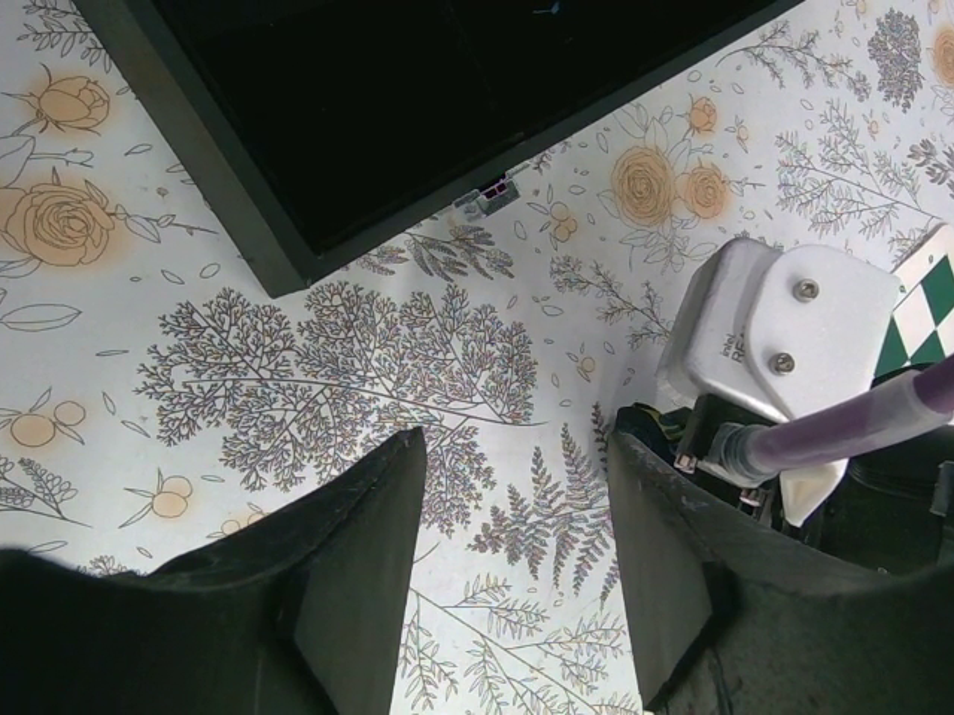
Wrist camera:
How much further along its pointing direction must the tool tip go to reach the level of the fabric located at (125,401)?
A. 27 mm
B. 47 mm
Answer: B. 47 mm
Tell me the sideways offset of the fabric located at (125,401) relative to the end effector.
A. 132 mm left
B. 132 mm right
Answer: A. 132 mm left
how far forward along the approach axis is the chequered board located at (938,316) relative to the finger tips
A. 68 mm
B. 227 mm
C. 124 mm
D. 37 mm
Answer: B. 227 mm
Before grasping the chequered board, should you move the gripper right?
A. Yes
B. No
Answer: A. Yes
